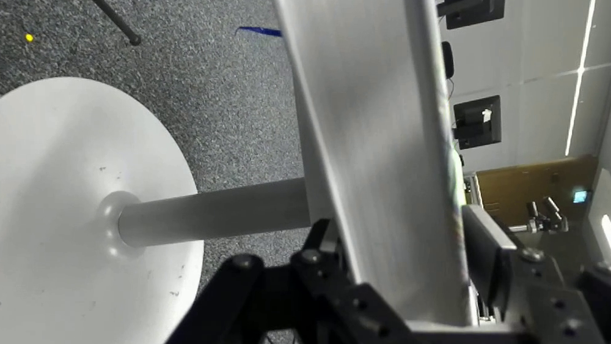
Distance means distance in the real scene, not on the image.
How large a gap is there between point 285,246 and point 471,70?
165.00 inches

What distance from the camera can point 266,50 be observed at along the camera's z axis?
2055 mm

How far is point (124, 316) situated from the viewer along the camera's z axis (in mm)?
940

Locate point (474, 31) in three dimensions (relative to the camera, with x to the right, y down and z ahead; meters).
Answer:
(1.964, -1.629, 4.802)

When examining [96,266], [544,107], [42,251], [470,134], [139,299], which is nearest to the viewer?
[42,251]

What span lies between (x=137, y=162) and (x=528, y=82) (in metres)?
5.301

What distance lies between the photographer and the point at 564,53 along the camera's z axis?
4.862 m

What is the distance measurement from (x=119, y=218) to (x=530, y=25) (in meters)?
5.095

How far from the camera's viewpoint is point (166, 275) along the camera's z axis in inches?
42.36

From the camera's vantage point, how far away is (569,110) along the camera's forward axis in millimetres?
5335

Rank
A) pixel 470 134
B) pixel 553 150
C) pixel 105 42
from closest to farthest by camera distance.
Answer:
pixel 105 42
pixel 470 134
pixel 553 150

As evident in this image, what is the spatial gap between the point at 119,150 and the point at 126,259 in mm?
260

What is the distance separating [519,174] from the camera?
6092 mm

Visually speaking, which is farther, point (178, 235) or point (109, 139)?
point (109, 139)

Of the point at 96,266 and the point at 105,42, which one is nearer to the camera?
the point at 96,266

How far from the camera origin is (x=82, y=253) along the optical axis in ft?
2.876

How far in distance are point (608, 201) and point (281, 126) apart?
4.805m

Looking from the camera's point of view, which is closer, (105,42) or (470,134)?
(105,42)

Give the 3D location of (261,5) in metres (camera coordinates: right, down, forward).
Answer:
(-0.215, -0.815, 2.077)

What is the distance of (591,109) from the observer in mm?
5281

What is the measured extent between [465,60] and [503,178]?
2097 mm

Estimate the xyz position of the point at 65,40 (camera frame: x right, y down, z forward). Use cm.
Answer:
(-53.3, -29.3, 95.8)

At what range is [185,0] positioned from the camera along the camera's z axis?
145.3cm
